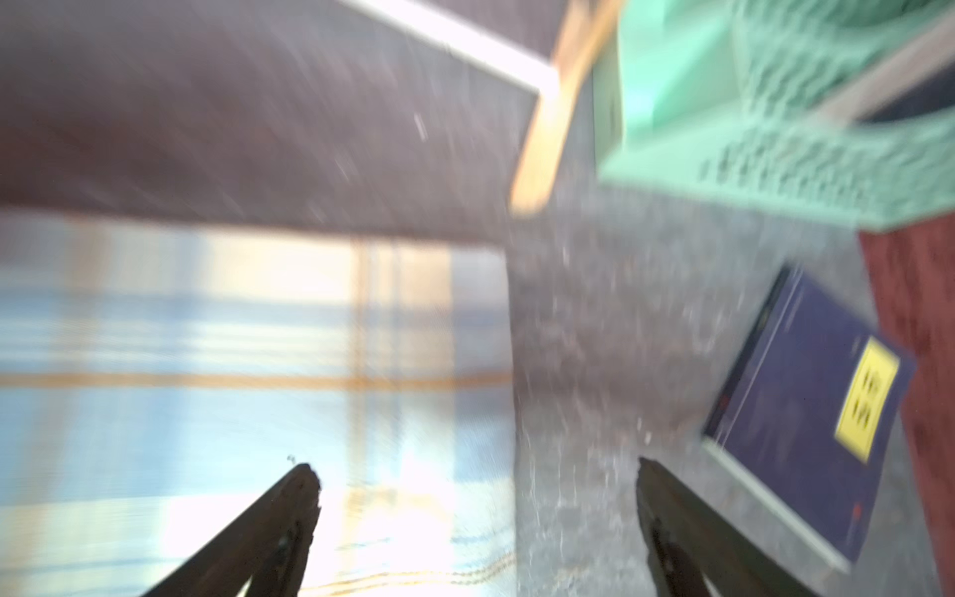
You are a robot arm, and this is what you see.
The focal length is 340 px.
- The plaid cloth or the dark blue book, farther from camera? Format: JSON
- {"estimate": "dark blue book"}
